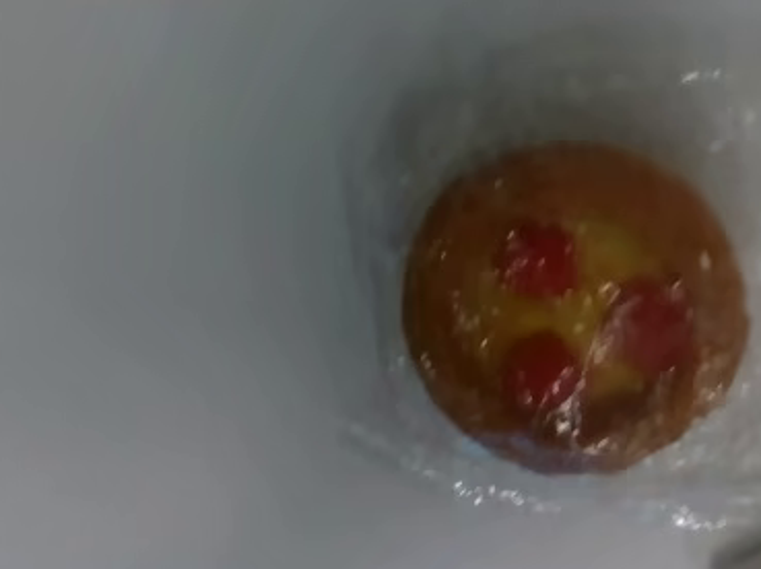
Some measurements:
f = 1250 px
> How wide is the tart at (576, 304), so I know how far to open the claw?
The tart at (576, 304): about 7.1 centimetres.
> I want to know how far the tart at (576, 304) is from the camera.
The depth is 25.7 centimetres.
